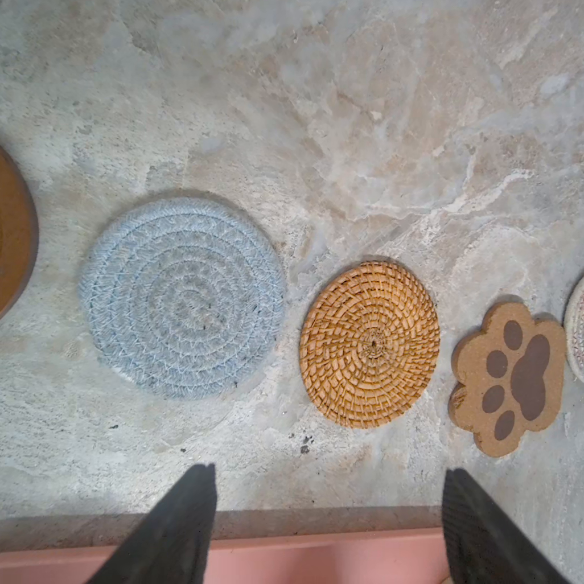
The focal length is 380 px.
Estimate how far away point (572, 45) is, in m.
0.316
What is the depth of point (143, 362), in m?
0.203
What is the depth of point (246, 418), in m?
0.231
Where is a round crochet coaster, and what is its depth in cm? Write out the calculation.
Position in the image: (184, 281)
Opposite edges: (154, 202), (216, 393)
Apparent size = sqrt((216 - 154)^2 + (393 - 202)^2) = 201 px
Physical size ≈ 10.4 cm
Distance = focal length * physical size / apparent size = 380 * 10.4 / 201 = 19.7 cm
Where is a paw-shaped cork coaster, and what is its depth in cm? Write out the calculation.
Position in the image: (506, 362)
Opposite edges: (497, 456), (516, 302)
Apparent size = sqrt((516 - 497)^2 + (456 - 302)^2) = 155 px
Physical size ≈ 11.7 cm
Distance = focal length * physical size / apparent size = 380 * 11.7 / 155 = 28.7 cm
